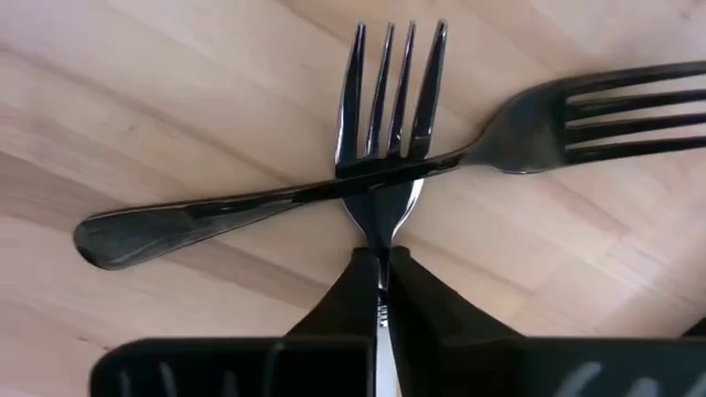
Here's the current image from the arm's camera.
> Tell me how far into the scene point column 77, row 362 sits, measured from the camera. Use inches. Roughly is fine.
4
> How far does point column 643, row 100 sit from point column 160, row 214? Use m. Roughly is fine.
0.13
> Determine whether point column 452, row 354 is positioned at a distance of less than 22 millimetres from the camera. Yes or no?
No.
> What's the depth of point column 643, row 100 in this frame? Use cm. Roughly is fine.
9
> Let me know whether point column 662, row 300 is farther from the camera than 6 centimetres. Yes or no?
Yes.
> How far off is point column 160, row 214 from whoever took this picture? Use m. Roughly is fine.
0.09
